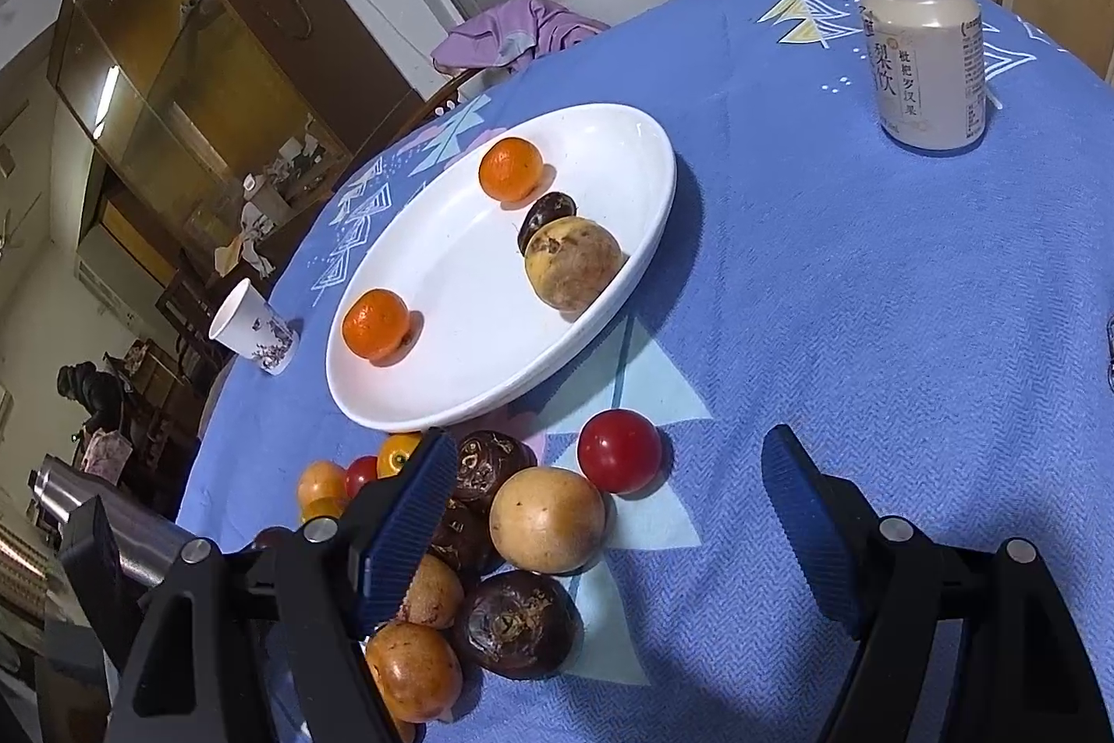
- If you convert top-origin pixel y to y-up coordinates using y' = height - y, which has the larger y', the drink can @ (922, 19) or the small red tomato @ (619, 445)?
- The drink can
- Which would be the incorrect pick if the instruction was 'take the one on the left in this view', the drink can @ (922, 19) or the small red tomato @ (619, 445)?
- The drink can
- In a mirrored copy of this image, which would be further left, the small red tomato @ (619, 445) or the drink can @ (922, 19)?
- The drink can
